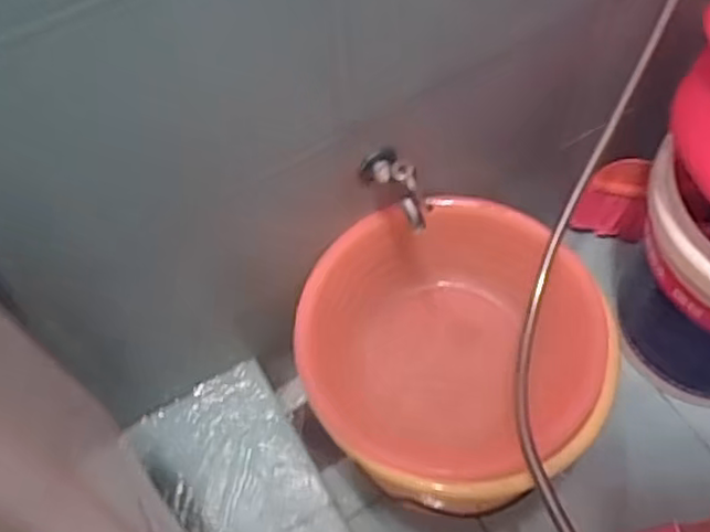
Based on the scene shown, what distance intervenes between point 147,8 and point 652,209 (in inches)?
23.77

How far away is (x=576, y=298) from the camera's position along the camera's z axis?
0.786 m

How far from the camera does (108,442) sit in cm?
52.2

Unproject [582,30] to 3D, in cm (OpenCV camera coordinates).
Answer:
(26.2, -27.2, 85.8)

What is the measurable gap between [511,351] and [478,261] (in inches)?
4.71

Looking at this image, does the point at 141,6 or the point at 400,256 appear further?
the point at 400,256

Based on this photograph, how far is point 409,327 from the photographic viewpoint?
910mm

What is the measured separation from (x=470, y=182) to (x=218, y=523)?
1.846ft

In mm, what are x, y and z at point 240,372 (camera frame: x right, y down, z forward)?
(-155, 144, 1007)

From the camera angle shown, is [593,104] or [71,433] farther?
[593,104]

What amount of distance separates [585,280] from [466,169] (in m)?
0.303

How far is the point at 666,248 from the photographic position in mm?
864

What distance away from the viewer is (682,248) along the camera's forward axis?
840 mm

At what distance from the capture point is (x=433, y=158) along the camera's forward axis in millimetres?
1021

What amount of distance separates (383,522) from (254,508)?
0.202 m

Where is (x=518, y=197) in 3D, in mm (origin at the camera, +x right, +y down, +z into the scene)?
(239, -101, 1093)

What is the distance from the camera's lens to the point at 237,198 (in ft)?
2.532

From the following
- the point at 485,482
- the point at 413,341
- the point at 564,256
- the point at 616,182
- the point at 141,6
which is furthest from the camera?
the point at 616,182

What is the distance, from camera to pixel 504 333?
91.7 centimetres

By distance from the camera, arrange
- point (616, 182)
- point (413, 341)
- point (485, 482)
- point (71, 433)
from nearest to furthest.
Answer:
point (71, 433), point (485, 482), point (413, 341), point (616, 182)

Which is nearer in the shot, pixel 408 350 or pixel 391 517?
pixel 408 350

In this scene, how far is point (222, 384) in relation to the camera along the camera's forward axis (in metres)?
0.989

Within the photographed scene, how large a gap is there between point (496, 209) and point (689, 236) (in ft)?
0.702
